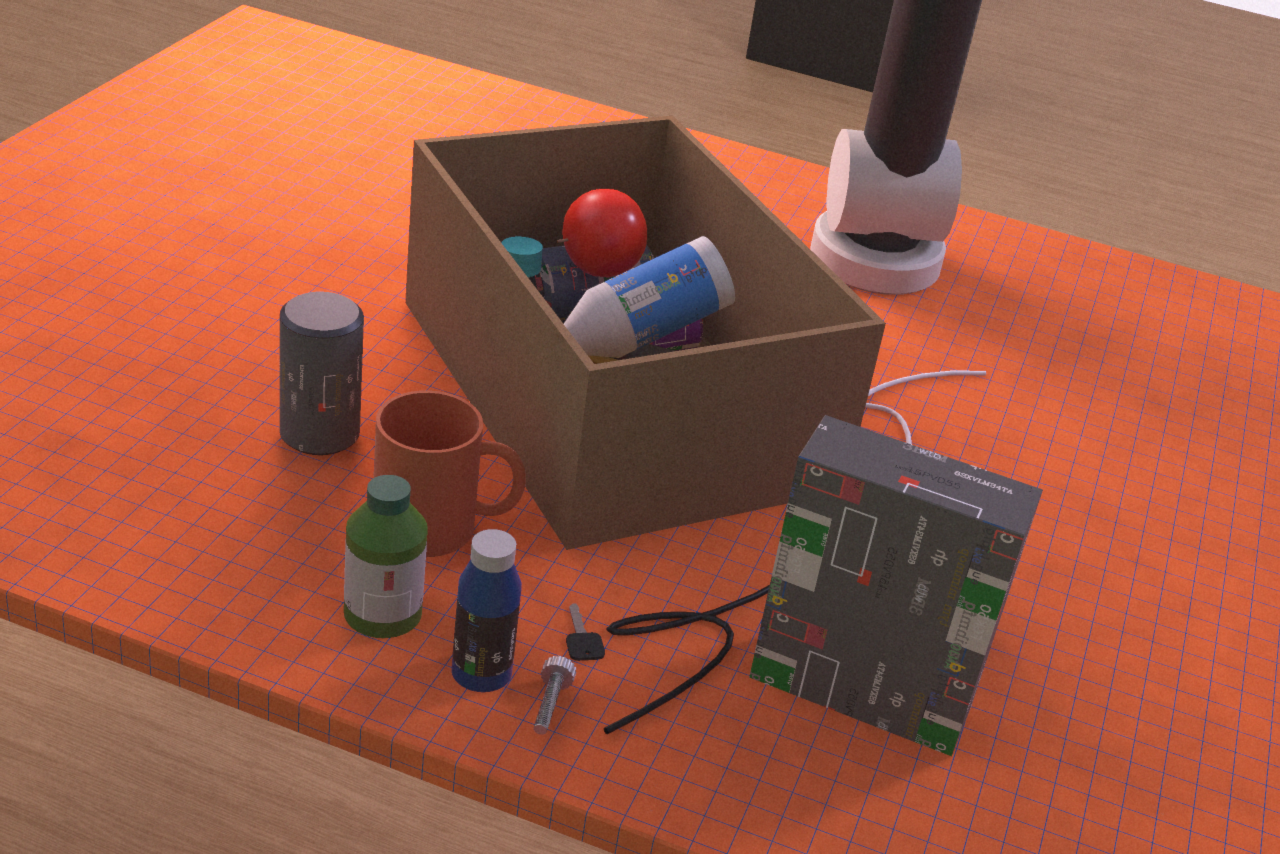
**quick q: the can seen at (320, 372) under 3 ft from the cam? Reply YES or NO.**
NO.

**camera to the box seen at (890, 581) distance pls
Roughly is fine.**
4 ft.

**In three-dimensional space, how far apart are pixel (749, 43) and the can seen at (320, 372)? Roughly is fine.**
11 ft.

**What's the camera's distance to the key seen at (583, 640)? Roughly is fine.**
4 ft.

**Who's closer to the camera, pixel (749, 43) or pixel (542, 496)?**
Pixel (542, 496).

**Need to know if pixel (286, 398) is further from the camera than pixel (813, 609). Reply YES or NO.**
YES.

